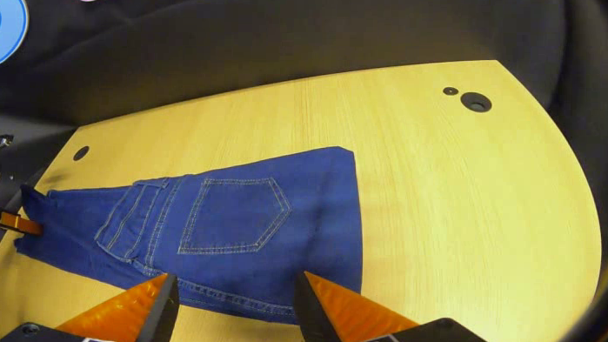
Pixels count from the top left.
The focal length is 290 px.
What's the z-distance of the spot at pixel (217, 200) from the camera? -> The distance between the camera and the spot at pixel (217, 200) comes out to 12.7 inches.
If you stretched a string from the spot at pixel (217, 200) straight to the spot at pixel (394, 200), how long would it be? -> The spot at pixel (394, 200) lies at a distance from the spot at pixel (217, 200) of about 8.2 inches.
Which of the spot at pixel (454, 133) and the spot at pixel (394, 200) is at the greater distance from the camera? -> Of the spot at pixel (454, 133) and the spot at pixel (394, 200), the one sitting further away is the spot at pixel (454, 133).
Which is closest to the camera between the spot at pixel (126, 257) and the spot at pixel (16, 207)? -> Of the two, the spot at pixel (126, 257) and the spot at pixel (16, 207), the one nearest the camera is the spot at pixel (126, 257).
